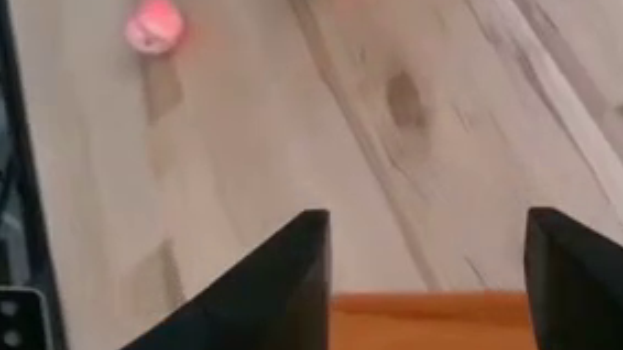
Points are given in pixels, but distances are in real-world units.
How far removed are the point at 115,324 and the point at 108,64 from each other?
0.540 feet

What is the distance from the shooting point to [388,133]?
0.329 meters

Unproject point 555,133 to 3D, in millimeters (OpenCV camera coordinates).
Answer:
(98, -17, 280)

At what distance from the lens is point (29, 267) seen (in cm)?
46.1

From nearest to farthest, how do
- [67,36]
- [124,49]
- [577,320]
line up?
[577,320] → [124,49] → [67,36]

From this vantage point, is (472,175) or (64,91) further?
(64,91)

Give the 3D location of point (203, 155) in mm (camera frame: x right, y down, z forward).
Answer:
(-58, -11, 398)

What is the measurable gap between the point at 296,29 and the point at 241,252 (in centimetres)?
11.8

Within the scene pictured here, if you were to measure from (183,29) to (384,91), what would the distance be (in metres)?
0.154

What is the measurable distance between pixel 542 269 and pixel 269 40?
12.13 inches

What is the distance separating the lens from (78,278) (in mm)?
440

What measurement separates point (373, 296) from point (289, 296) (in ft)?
0.800

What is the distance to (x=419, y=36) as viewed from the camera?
1.079ft

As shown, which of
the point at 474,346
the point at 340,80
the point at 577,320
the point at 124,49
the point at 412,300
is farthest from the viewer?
the point at 124,49

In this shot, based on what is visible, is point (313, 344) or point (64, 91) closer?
point (313, 344)

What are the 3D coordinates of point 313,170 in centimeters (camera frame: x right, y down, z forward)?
(0.2, -0.3, 35.0)

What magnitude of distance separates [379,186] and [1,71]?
0.353 m

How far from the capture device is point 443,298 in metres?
0.295

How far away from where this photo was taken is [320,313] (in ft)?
0.304

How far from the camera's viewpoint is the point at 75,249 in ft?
1.468

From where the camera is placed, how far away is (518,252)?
0.919 feet

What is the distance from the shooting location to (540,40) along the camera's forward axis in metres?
0.291

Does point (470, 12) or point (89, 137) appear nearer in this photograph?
point (470, 12)
